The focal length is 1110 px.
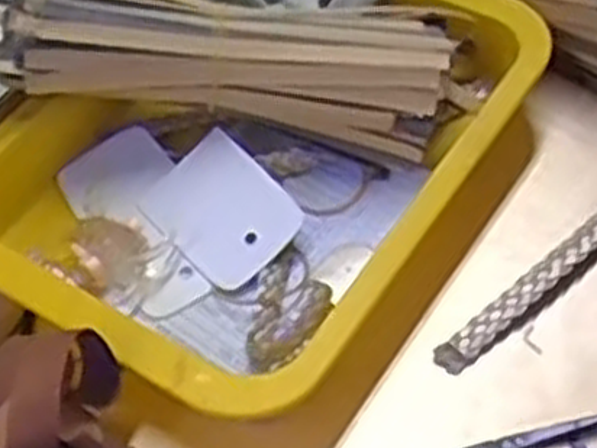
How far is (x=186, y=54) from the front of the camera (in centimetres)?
49.4

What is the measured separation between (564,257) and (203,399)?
0.171 meters

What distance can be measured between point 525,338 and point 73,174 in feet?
0.747

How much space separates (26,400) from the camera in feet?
1.281

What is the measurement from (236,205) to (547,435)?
0.169 m

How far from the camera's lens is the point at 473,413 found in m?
0.449

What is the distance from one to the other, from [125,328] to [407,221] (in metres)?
0.127

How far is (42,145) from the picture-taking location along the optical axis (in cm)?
50.9

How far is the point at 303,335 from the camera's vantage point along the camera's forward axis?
0.449 meters

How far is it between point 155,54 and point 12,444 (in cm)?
18.9

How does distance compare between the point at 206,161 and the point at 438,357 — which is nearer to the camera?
the point at 438,357

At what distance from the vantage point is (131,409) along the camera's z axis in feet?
1.513

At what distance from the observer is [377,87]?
0.494m

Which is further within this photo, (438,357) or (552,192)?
(552,192)

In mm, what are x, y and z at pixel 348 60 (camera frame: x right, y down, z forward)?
(22, -73, 498)

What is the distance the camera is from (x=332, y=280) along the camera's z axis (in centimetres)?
49.0

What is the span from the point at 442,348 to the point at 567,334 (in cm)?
5.3

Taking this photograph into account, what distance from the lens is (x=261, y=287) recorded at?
19.01 inches

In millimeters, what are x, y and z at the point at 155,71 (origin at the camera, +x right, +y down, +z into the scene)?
(-64, -68, 494)

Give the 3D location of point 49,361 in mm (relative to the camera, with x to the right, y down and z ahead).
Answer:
(-90, 50, 397)
